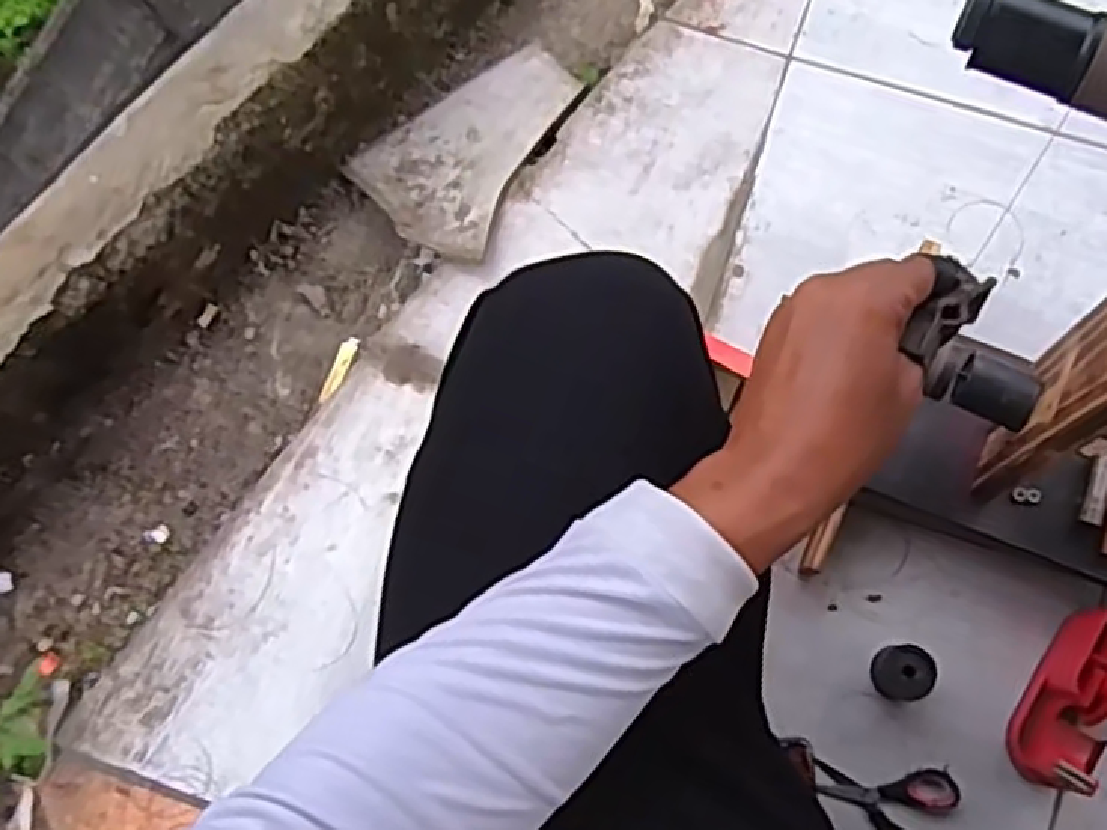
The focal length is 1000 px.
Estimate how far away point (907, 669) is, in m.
0.78
